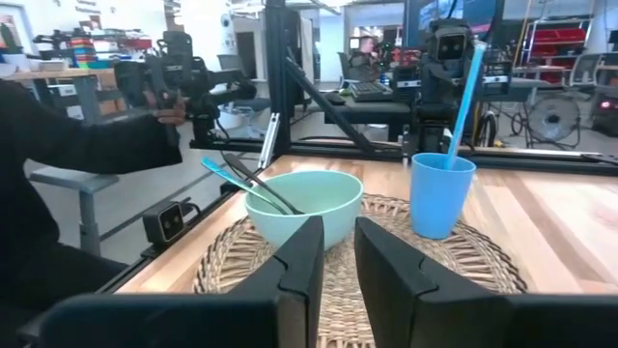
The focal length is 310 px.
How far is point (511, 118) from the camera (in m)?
3.937
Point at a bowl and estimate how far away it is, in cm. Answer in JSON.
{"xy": [323, 192], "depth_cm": 45.7}
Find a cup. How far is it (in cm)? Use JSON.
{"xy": [440, 185], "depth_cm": 39.0}
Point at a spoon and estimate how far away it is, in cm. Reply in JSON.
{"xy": [233, 159], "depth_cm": 46.5}
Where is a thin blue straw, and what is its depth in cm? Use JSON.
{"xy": [481, 49], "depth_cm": 39.5}
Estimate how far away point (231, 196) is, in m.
0.587
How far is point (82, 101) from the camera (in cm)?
300.4
